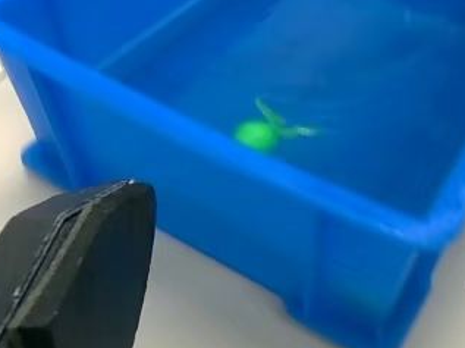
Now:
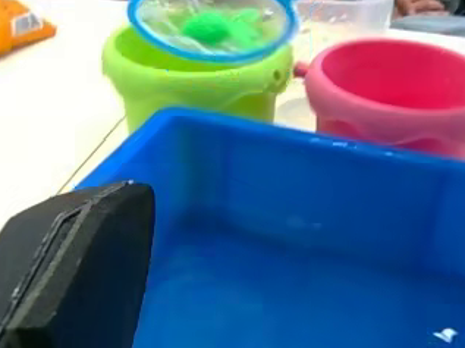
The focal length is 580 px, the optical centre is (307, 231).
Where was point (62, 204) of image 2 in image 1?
on the gripper
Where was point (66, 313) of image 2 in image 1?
on the gripper
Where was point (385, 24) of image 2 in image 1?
out of view
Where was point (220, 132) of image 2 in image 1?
out of view
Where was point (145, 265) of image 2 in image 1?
on the gripper
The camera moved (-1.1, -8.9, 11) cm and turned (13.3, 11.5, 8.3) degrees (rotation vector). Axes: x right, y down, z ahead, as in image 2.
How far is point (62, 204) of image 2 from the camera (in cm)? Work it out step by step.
Same point in image 1: it moves with the camera, so can't triangulate
Depth ≈ 7.5 cm
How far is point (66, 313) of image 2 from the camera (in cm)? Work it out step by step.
Same point in image 1: it moves with the camera, so can't triangulate
Depth ≈ 6.1 cm
